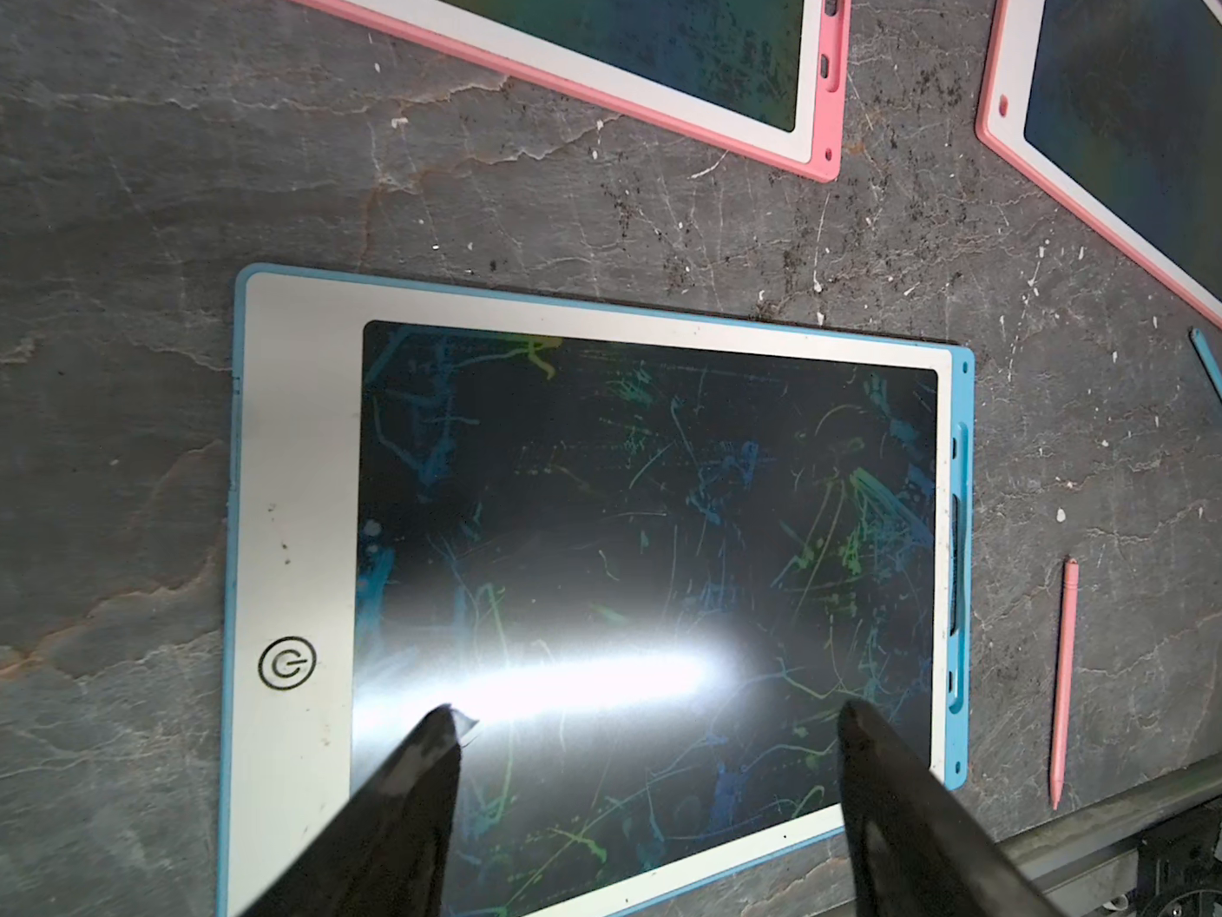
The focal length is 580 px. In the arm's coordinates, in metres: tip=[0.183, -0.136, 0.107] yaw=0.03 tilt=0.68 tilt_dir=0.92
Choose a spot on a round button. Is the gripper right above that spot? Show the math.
Round button: pixel (289, 654)
Spot straight below the gripper: (508, 612)
Error right in the picture ≈ -0.057 m
Error up in the picture ≈ -0.004 m
Picture right, in the arm's axes = (cos(yaw), sin(yaw)) = (cos(0.03), sin(0.03)) = (1.000, 0.030)
Picture up, in the arm's axes = (-sin(yaw), cos(yaw)) = (-0.030, 1.000)
Move = error right × picture right + error up × picture up = -0.057 × (1.000, 0.030) + (-0.004) × (-0.030, 1.000) = (-0.057, -0.006) m
Goal = tip + move = (0.183, -0.136) + (-0.057, -0.006) = (0.126, -0.142) m
Length of the move = √((-0.057)² + (-0.006)²) = 0.057 m
Lined up (within 0.02 m)? 0.057 ≥ 0.02, so no
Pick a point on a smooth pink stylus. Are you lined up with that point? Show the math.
Smooth pink stylus: pixel (1070, 571)
Spot straight below the gripper: (508, 612)
Error right in the picture ≈ 0.295 m
Error up in the picture ≈ -0.014 m, after correcting for the viewing angle (in raw pixels, the point is above the landing spot)
Picture right, in the arm's axes = (cos(yaw), sin(yaw)) = (cos(0.03), sin(0.03)) = (1.000, 0.030)
Picture up, in the arm's axes = (-sin(yaw), cos(yaw)) = (-0.030, 1.000)
Move = error right × picture right + error up × picture up = 0.295 × (1.000, 0.030) + (-0.014) × (-0.030, 1.000) = (0.295, -0.005) m
Goal = tip + move = (0.183, -0.136) + (0.295, -0.005) = (0.478, -0.141) m
Length of the move = √(0.295² + (-0.005)²) = 0.295 m
Lined up (within 0.02 m)? 0.295 ≥ 0.02, so no
